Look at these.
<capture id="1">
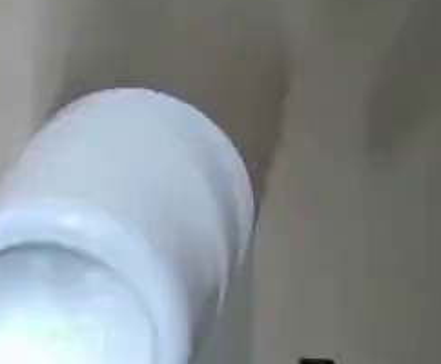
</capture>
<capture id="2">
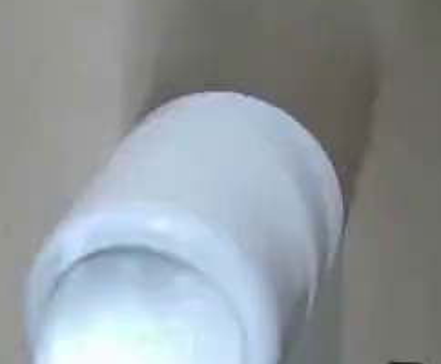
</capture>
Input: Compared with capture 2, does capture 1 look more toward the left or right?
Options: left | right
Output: right
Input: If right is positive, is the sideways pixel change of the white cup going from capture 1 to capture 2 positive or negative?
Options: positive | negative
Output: positive
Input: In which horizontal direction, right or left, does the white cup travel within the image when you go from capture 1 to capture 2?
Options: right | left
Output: right
